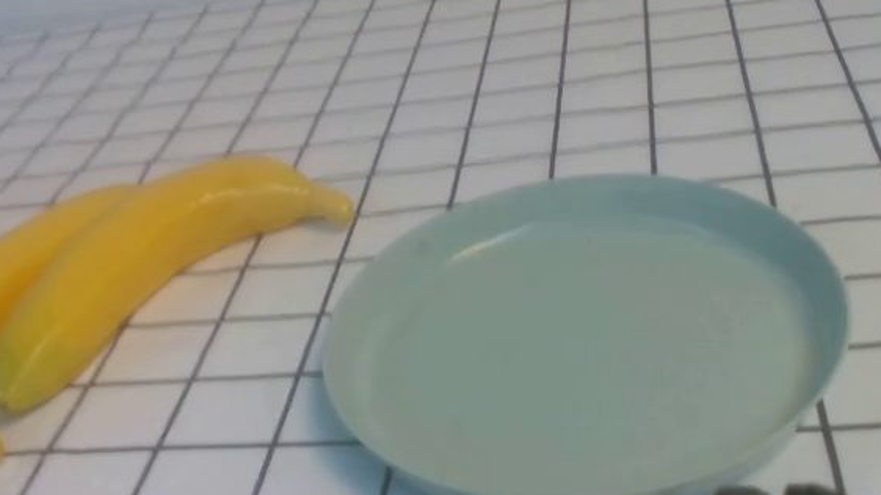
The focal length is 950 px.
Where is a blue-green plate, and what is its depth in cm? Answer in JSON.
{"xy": [596, 340], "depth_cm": 36.9}
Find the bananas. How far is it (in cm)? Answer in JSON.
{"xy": [140, 262], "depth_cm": 43.7}
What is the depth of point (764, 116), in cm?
47.8
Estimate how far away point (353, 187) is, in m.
0.518
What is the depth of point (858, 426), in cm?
31.2
